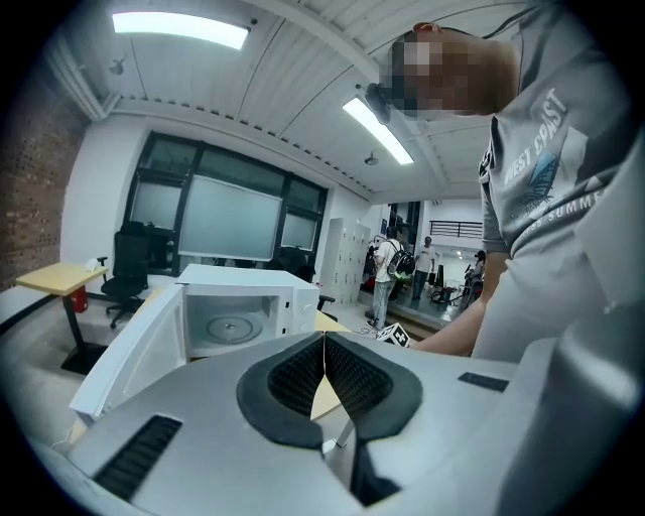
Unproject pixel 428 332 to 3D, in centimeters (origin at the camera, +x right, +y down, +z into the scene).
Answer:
(208.2, 148.7, 250.3)

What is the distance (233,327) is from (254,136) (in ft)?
9.126

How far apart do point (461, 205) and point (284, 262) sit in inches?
241.85

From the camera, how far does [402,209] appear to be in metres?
5.210

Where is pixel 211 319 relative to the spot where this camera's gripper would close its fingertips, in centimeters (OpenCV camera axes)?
(-45.3, 19.3, 38.5)

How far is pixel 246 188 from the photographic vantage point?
2.443m

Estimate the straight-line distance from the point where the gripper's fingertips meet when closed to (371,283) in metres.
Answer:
4.277

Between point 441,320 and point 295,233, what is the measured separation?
3.503 metres

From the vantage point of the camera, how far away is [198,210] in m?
2.010

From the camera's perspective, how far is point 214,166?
2.055 meters

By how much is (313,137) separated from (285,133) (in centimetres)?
47.3

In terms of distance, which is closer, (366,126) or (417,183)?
(366,126)

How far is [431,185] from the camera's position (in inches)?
105.52

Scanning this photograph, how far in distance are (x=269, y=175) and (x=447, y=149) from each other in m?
3.113

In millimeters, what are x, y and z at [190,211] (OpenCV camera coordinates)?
(-2150, -751, 1943)

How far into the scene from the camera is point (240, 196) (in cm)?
240.4

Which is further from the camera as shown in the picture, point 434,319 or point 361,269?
point 361,269

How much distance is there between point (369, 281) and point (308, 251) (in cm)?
196.4

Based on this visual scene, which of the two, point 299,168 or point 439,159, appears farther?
point 299,168

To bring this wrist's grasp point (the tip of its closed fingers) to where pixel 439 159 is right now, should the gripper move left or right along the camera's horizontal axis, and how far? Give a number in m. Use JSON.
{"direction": "right", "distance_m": 1.902}

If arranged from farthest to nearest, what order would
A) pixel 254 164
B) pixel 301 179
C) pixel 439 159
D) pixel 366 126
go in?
pixel 301 179, pixel 254 164, pixel 439 159, pixel 366 126

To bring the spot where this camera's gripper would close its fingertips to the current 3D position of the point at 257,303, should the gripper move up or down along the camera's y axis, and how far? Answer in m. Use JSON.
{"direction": "down", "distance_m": 0.166}

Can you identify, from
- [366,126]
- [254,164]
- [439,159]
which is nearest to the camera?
[366,126]

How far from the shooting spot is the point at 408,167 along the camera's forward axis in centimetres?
238.8

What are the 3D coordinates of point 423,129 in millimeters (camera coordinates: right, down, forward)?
(1285, -1656, 1403)

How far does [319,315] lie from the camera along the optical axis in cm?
89.4

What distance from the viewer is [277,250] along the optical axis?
2.987 m
